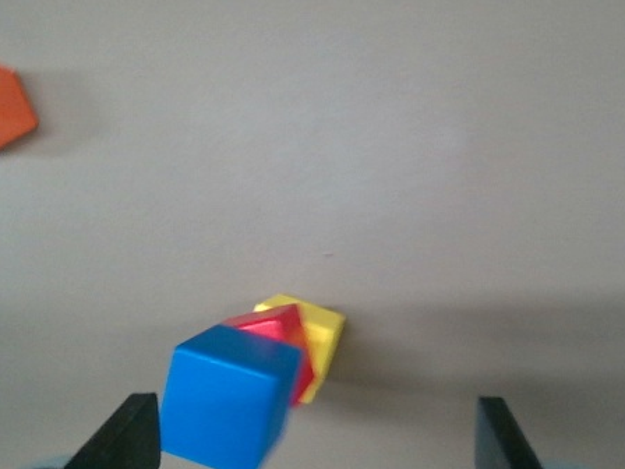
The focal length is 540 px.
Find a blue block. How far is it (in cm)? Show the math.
Location: (230, 380)
Endpoints: (167, 381), (285, 417)
Apparent span = √((285 - 167)² + (417 - 381)²) = 123 px
True span ≈ 5.6 cm
Depth = focal length × true span / apparent span = 540 × 5.6 / 123 = 24.6 cm
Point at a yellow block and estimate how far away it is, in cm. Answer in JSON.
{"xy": [322, 324], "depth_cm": 36.1}
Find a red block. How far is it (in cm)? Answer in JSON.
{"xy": [279, 324], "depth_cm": 29.7}
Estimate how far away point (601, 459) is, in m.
0.362
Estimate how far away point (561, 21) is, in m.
0.363
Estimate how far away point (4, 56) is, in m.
0.416
